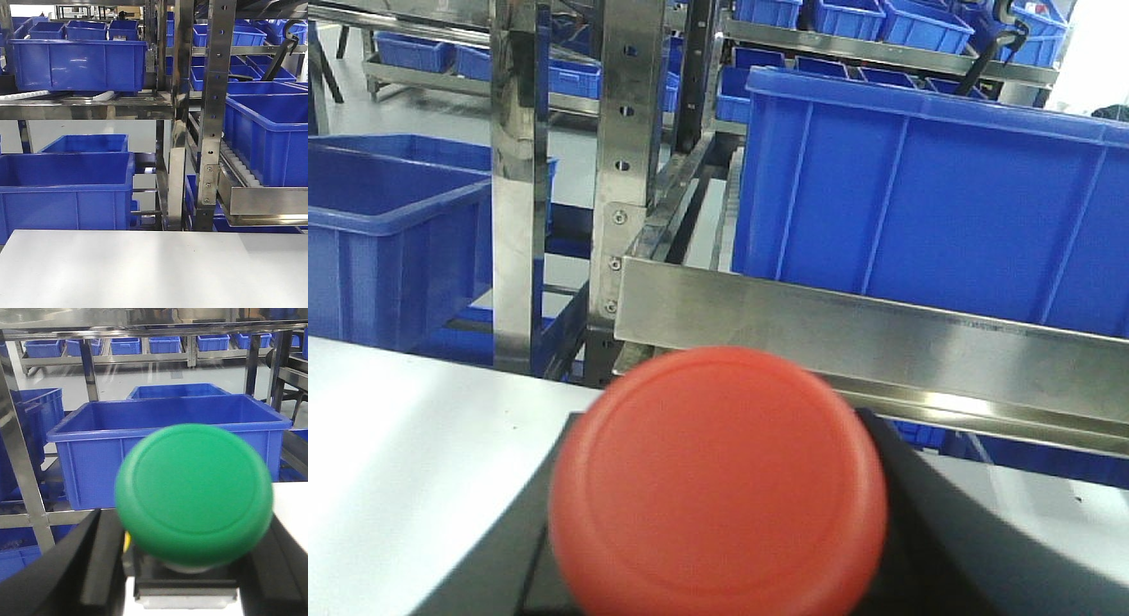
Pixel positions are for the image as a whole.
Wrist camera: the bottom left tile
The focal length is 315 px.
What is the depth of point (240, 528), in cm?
7.3
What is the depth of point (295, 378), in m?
1.092
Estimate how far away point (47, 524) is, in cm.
67.8
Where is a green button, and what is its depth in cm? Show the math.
Location: (194, 494)
Edge pixels: (115, 496), (272, 496)
Size in the image = 272 - 115 = 157 px
Real size ≈ 4.0 cm
Distance from the camera = focal length × real size / size in the image = 315 × 4.0 / 157 = 8.0 cm
